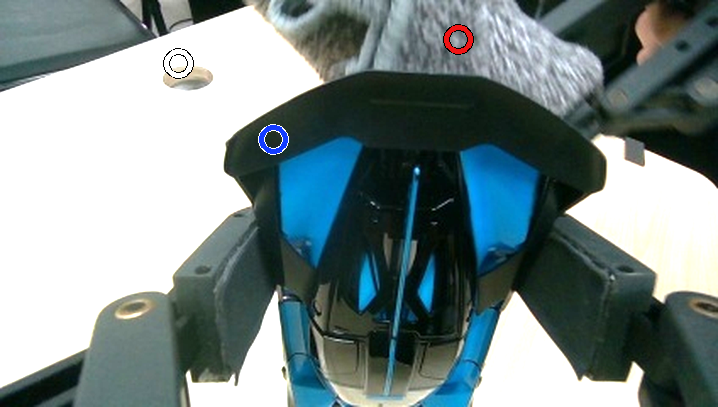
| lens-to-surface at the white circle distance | 392 mm |
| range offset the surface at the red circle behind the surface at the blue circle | 39 mm |
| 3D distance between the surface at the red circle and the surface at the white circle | 376 mm |
